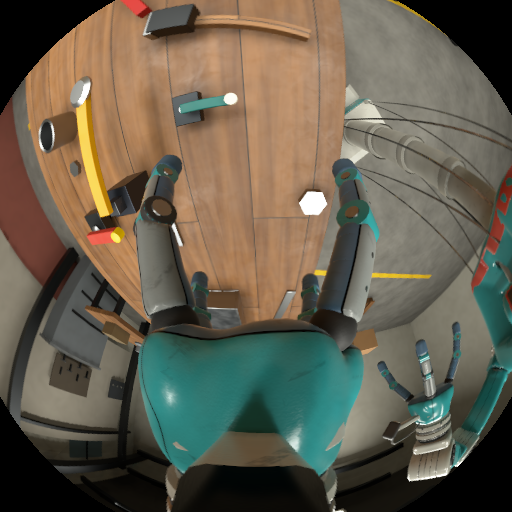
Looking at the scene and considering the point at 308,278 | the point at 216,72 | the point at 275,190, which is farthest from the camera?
the point at 275,190

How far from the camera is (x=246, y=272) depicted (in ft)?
1.871

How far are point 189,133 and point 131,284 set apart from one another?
692 mm

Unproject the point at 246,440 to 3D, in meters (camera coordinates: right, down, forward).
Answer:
(-0.001, 0.027, 0.016)

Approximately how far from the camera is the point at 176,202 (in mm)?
388

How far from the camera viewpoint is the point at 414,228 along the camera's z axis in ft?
4.627

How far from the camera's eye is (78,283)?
1418 mm

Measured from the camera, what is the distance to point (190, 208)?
402 mm

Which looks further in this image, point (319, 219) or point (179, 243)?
point (179, 243)

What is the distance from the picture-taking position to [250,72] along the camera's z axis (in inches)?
7.48

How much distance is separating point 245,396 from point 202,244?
1.605 feet

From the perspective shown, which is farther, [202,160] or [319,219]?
[319,219]

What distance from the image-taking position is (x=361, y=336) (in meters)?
2.067

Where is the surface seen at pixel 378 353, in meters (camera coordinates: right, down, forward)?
(3.304, 2.629, 3.421)

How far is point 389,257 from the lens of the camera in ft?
5.724

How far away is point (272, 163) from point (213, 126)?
0.467 ft

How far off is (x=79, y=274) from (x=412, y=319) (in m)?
7.630

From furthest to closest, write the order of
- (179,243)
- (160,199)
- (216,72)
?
(179,243)
(216,72)
(160,199)

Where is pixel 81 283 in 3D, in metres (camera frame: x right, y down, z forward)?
(-2.283, 0.360, 1.471)

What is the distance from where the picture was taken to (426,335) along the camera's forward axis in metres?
2.958

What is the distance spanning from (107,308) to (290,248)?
9.403 ft

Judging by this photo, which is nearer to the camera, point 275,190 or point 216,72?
point 216,72

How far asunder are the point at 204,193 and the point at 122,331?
6.282 ft
